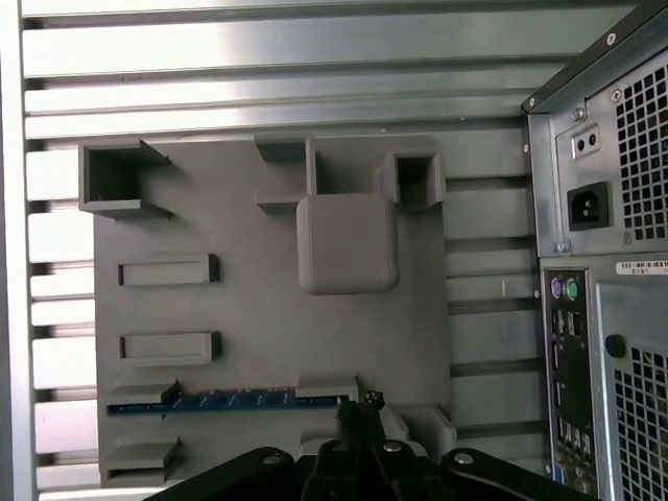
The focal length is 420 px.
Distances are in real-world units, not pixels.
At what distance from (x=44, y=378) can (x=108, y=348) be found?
4.7 cm

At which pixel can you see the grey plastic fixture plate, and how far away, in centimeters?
[261, 325], 25.3 centimeters

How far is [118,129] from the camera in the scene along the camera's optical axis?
0.857 feet

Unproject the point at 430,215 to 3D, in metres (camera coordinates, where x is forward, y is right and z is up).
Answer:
(0.259, 0.061, 0.025)

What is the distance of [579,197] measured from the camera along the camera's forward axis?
0.232m

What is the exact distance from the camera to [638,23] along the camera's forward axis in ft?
0.552

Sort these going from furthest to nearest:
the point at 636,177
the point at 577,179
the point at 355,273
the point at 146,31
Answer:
the point at 146,31
the point at 577,179
the point at 636,177
the point at 355,273

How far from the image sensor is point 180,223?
25.4 cm

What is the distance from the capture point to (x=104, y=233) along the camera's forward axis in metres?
0.253

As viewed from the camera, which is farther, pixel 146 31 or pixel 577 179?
pixel 146 31

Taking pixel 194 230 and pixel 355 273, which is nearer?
pixel 355 273

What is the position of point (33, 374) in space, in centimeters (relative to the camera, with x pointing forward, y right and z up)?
(25.6, -18.7, -7.4)

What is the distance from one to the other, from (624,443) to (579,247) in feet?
0.334

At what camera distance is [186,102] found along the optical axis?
262 mm

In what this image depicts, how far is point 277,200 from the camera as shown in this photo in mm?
216

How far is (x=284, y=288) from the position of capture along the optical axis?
25.4cm

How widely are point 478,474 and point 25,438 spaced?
0.279 m

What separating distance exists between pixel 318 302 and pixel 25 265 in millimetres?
185
